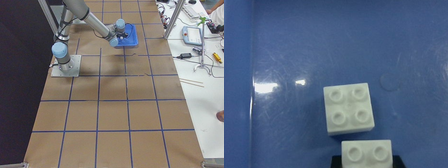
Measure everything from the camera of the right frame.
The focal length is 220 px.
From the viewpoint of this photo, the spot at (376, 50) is 192 millimeters away.
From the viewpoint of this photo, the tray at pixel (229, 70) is 162 millimeters away.
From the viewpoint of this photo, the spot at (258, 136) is 166 millimeters away.
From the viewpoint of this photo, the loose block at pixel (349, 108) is 154 millimeters away.
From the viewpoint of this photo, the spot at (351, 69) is 186 millimeters away.
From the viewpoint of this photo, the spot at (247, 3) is 204 millimeters away.
